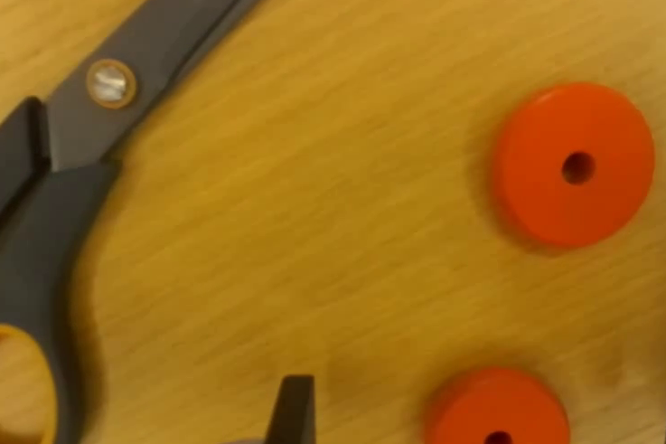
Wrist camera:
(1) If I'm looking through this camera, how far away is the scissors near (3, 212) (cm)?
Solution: 14.7 centimetres
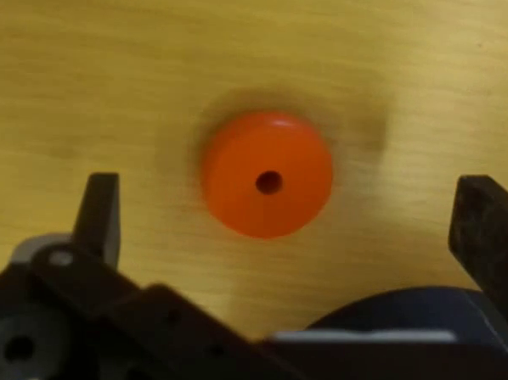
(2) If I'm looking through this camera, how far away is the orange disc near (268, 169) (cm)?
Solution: 17.2 centimetres
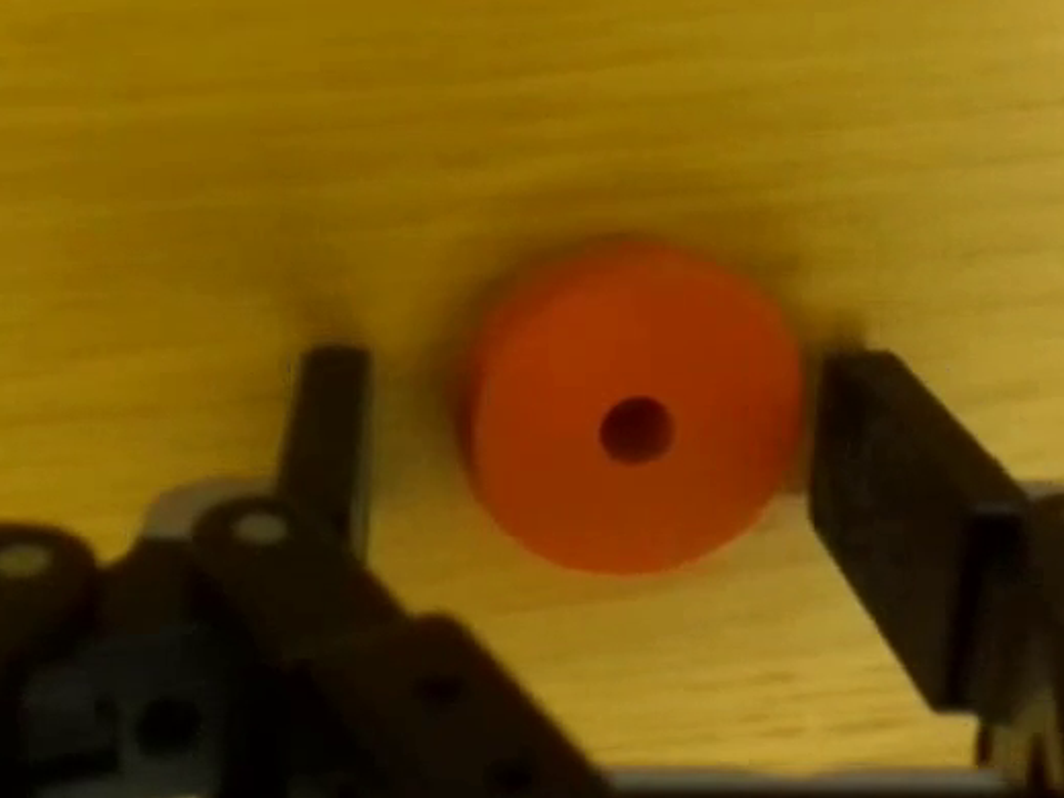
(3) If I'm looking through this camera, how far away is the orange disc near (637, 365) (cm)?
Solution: 15.7 centimetres
